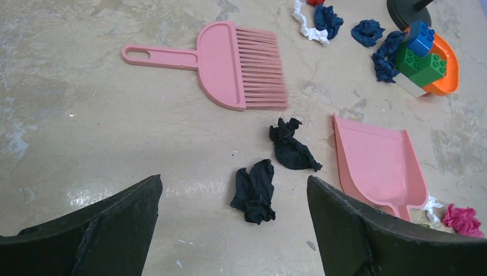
- the white scrap @ <315, 34> to the pink dustpan @ <381, 175> straight line (cm): 23
- the green block @ <432, 72> to the blue block @ <421, 34> straight line (cm): 7
- required jaw opening for the blue block @ <421, 34> (cm): 4
- the blue block @ <421, 34> actual length (cm): 5
- camera depth of the white scrap @ <315, 34> (cm): 37
